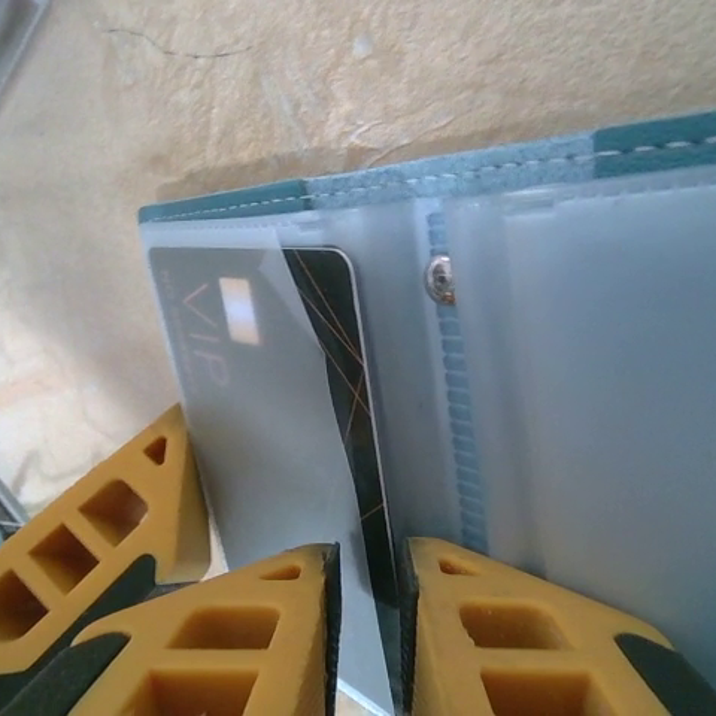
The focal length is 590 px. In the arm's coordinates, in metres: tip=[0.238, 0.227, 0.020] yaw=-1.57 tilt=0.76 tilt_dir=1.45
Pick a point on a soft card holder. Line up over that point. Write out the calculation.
Soft card holder: pixel (670, 448)
Going straight down, the gripper lands at: (386, 555)
Offset right in the image ~ 0.037 m
Offset up in the image ~ 0.034 m
Image right, in the arm's axes = (cos(yaw), sin(yaw)) = (cos(-1.57), sin(-1.57)) = (0.001, -1.000)
Image up, in the arm's axes = (-sin(yaw), cos(yaw)) = (1.000, 0.001)
Move = offset right * image right + offset up * image up = 0.037 * (0.001, -1.000) + 0.034 * (1.000, 0.001) = (0.034, -0.037) m
Goal = tip + move = (0.238, 0.227) + (0.034, -0.037) = (0.272, 0.190) m
Distance to move = sqrt(0.034**2 + (-0.037)**2) = 0.050 m
Already lined up (within 0.02 m)? 0.050 >= 0.02, so no
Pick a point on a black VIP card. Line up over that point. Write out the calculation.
Black VIP card: pixel (342, 388)
Going straight down, the gripper lands at: (386, 555)
Offset right in the image ~ -0.009 m
Offset up in the image ~ 0.027 m
Image right, in the arm's axes = (cos(yaw), sin(yaw)) = (cos(-1.57), sin(-1.57)) = (0.001, -1.000)
Image up, in the arm's axes = (-sin(yaw), cos(yaw)) = (1.000, 0.001)
Move = offset right * image right + offset up * image up = -0.009 * (0.001, -1.000) + 0.027 * (1.000, 0.001) = (0.027, 0.009) m
Goal = tip + move = (0.238, 0.227) + (0.027, 0.009) = (0.265, 0.236) m
Distance to move = sqrt(0.027**2 + 0.009**2) = 0.028 m
Already lined up (within 0.02 m)? 0.028 >= 0.02, so no
